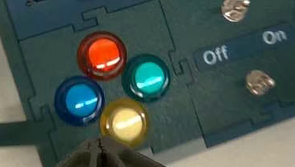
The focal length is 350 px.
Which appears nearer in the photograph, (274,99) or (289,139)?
(274,99)

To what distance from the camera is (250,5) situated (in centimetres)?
25.4

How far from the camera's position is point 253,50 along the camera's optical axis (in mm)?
254

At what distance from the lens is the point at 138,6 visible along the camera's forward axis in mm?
231

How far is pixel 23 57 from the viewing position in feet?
0.684

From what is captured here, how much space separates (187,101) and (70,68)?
0.263 ft

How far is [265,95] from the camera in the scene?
0.256m

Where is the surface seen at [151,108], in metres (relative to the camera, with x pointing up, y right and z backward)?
(-0.016, 0.002, -0.232)

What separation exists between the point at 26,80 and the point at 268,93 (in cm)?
16.4

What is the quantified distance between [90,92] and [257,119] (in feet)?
0.384

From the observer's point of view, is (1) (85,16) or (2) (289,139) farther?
(2) (289,139)

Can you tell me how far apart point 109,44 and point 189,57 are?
0.185ft

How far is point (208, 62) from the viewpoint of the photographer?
24.4 cm

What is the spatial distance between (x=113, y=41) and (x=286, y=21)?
0.406 ft

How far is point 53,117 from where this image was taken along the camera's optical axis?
0.214 m

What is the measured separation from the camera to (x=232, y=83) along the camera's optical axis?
249mm

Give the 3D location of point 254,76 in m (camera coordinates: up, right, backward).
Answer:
(0.005, 0.070, -0.253)

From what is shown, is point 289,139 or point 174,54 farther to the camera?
point 289,139

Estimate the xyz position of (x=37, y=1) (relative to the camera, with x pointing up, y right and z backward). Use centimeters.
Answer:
(5.3, -7.0, -21.1)

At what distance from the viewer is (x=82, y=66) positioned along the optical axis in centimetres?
21.7

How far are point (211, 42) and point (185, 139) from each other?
2.64 inches
